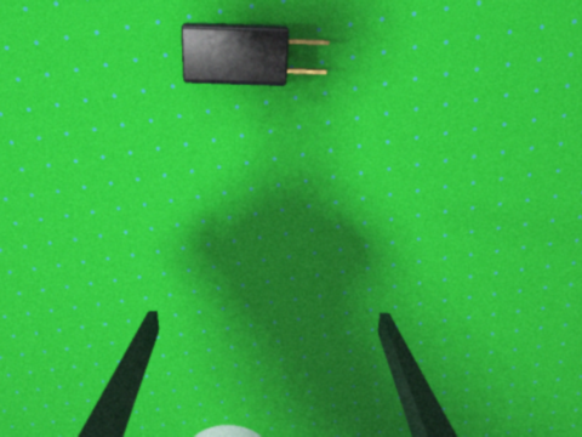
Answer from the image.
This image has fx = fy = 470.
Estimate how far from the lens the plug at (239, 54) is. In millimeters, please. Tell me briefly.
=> Along the camera's viewing axis, the plug at (239, 54) is 207 millimeters out.
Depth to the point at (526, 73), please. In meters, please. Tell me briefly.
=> In this image, the depth of the point at (526, 73) is roughly 0.235 meters.
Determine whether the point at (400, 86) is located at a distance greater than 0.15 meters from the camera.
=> Yes
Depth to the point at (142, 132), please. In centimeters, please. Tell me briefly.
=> The point at (142, 132) appears at a camera distance of 23.5 centimeters.
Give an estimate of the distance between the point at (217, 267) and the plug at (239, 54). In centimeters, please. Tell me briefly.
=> distance from the point at (217, 267) to the plug at (239, 54) is roughly 12.0 centimeters
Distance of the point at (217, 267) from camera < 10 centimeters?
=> No
